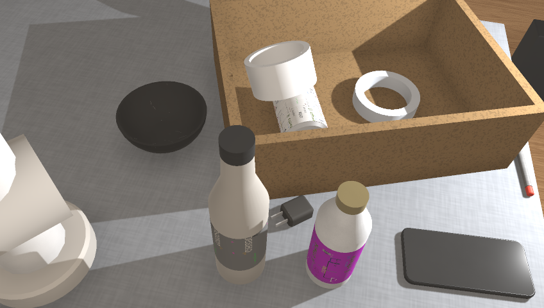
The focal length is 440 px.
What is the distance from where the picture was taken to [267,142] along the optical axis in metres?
0.500

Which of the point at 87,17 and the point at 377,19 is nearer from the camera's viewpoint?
the point at 377,19

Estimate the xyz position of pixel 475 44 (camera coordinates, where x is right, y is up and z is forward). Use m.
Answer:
(0.307, 0.165, 0.661)

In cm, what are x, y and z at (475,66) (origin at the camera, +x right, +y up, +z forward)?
(31.0, 13.3, 66.7)

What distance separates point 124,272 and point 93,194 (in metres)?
0.125

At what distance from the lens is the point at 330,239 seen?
1.426 feet

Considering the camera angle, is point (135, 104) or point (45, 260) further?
point (135, 104)

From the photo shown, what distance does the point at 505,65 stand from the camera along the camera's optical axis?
0.603m

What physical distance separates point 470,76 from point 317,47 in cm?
25.5

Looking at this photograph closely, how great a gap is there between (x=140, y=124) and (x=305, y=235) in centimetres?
29.5

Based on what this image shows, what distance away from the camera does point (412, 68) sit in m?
0.770

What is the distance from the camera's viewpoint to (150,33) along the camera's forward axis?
0.807 metres

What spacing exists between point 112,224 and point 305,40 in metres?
0.432

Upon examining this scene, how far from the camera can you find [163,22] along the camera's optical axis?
829 millimetres

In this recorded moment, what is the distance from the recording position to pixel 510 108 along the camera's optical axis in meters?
0.550

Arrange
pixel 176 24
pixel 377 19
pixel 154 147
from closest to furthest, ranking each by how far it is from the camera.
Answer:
pixel 154 147
pixel 377 19
pixel 176 24

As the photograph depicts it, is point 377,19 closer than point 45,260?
No

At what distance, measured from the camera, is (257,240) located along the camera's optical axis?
1.462 feet

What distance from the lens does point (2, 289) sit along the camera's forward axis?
0.469 meters

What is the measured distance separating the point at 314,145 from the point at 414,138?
0.128 metres

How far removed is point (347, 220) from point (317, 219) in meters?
0.038

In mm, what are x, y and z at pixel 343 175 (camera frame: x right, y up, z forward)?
(95, -28, 580)

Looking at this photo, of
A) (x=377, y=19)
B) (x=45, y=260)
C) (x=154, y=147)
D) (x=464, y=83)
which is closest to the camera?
(x=45, y=260)
